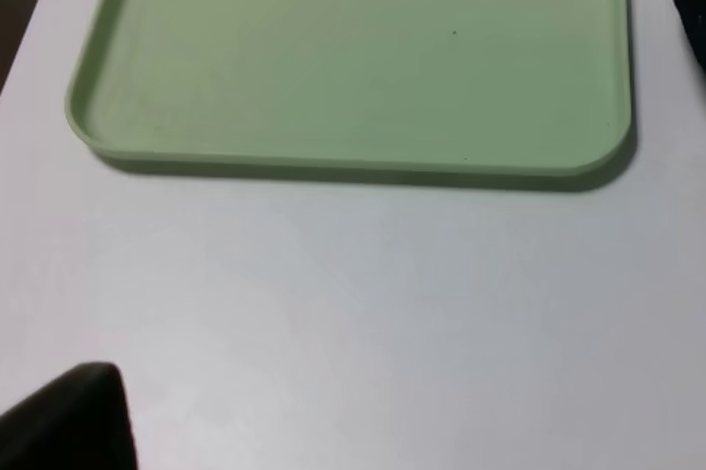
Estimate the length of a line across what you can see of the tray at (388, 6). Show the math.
Actual size ≈ 26.7 cm
Edges: (100, 9), (626, 9)
Size in pixels = 626 - 100 = 526 px
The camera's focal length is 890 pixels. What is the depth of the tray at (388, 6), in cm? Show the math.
Distance = focal length · actual size / size in pixels = 890 · 26.7 / 526 = 45.2 cm
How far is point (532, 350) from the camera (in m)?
0.367
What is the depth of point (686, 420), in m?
0.350
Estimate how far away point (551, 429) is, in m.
0.350
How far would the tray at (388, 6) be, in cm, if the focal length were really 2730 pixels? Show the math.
Distance = focal length · actual size / size in pixels = 2730 · 26.7 / 526 = 138.6 cm
